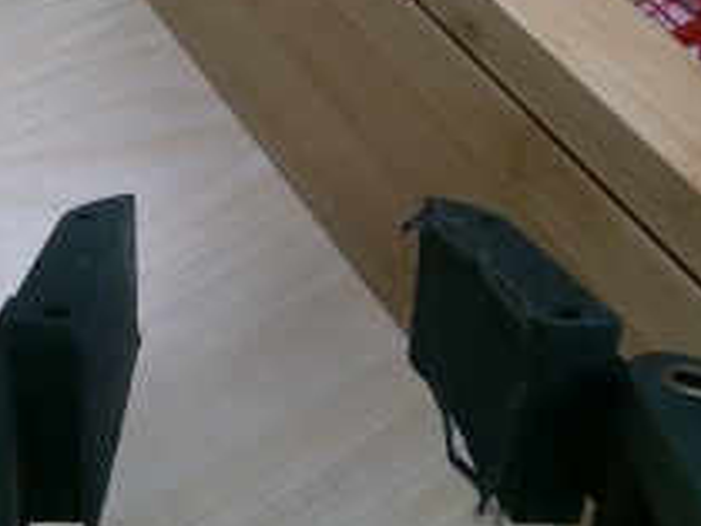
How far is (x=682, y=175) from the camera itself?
114mm

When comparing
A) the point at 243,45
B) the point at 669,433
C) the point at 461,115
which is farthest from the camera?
the point at 243,45

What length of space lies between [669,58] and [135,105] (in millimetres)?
134

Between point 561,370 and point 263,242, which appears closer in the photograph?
point 561,370

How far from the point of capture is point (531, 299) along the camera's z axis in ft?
0.268

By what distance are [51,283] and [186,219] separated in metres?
0.111

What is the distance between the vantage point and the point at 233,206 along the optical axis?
19.3 centimetres

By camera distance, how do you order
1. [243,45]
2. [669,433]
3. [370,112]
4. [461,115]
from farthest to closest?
[243,45], [370,112], [461,115], [669,433]

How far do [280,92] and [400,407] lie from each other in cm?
8.3

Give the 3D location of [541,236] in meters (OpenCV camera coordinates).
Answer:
(0.033, -0.005, 0.139)

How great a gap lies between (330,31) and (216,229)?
59 mm

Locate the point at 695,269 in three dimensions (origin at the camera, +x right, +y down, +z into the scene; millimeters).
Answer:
(50, 1, 119)

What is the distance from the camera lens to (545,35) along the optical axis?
12.2 centimetres

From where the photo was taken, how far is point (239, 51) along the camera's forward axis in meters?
0.191

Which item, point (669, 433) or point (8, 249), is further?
point (8, 249)

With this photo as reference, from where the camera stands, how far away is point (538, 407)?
0.081 meters

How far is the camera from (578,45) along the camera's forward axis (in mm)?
123

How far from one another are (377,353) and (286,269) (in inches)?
1.20

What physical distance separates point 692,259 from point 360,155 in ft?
0.245

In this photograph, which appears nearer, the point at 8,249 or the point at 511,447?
the point at 511,447

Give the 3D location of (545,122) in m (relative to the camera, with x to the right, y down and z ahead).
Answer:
(0.032, -0.024, 0.127)

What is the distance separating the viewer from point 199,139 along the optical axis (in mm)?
200

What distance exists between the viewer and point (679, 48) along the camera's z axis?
129 millimetres
